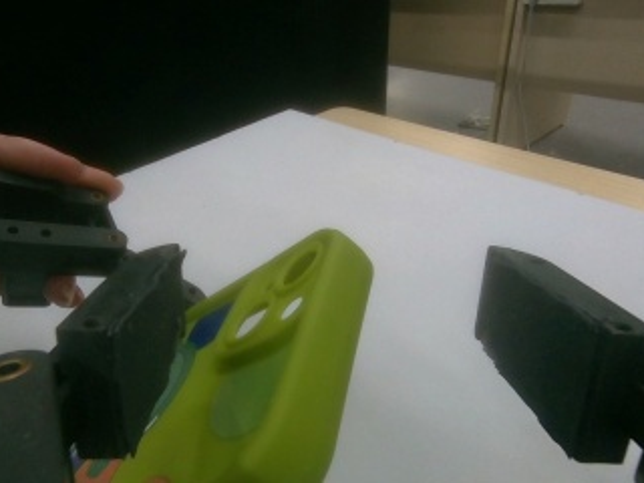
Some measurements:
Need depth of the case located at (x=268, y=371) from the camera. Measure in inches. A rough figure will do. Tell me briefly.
4 in.
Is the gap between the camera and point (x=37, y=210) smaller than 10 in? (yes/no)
Yes.
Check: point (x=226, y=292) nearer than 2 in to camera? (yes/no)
No.
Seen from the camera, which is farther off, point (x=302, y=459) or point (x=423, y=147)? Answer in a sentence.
Point (x=423, y=147) is farther.
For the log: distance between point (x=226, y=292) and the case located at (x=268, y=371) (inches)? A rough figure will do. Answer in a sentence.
I'd say 2 in.
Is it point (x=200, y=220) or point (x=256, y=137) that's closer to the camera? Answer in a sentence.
The nearer one is point (x=200, y=220).
